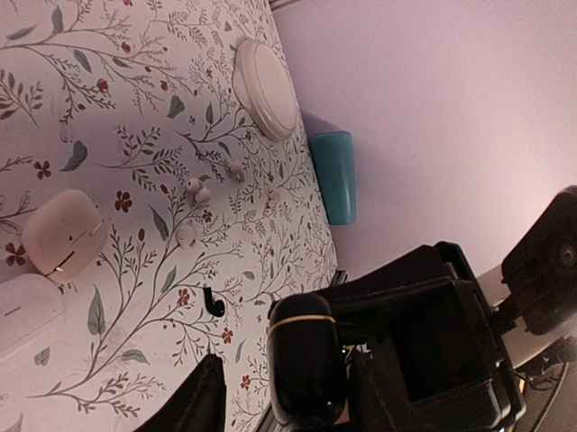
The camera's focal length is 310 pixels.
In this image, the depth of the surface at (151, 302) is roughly 21 centimetres.
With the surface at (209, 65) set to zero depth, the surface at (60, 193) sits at -21 centimetres.
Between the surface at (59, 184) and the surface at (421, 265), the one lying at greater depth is the surface at (59, 184).
